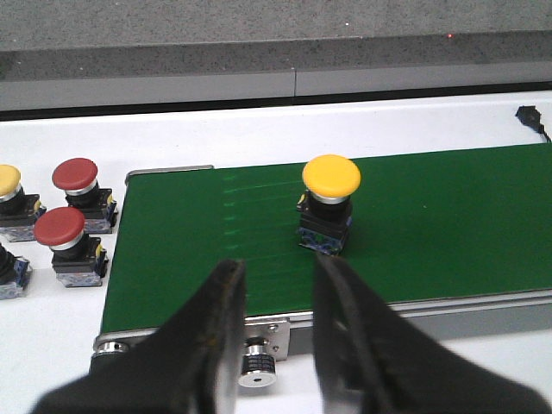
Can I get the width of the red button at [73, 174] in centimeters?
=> Approximately 3.6 cm.
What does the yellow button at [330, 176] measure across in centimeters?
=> Approximately 3.8 cm.
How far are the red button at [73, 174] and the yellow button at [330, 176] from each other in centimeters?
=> Approximately 23.2 cm.
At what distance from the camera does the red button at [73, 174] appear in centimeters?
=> Approximately 37.3 cm.
